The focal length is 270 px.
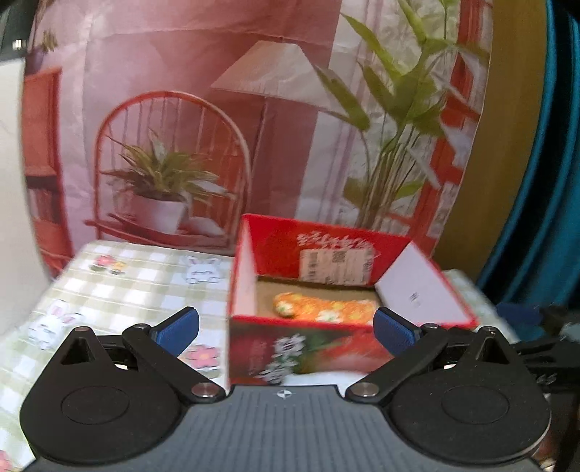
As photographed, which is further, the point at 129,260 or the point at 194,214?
the point at 194,214

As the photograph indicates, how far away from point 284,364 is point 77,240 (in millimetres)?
705

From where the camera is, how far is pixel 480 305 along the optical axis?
49.5 cm

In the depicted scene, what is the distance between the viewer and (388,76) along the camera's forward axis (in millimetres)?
435

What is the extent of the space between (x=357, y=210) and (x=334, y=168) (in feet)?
0.362

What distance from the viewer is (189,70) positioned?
0.427m

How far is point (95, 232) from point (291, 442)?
2.514 ft

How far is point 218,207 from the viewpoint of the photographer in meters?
0.575

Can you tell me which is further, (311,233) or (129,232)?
(129,232)

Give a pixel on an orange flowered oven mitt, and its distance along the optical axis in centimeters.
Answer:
[323, 309], 39.8 centimeters

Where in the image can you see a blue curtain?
(544, 182)

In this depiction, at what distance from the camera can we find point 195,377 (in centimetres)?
6.3

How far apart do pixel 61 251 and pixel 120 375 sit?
0.862 m

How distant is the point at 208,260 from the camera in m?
0.500

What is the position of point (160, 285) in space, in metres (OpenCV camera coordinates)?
(-0.209, 0.070, 0.411)

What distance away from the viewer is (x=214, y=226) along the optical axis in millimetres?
598

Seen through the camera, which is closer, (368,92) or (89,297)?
(89,297)

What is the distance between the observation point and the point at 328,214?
58.7 centimetres

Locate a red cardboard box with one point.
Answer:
[312, 349]

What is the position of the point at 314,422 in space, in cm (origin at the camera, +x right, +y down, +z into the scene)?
(0.6, 3.8, 4.8)
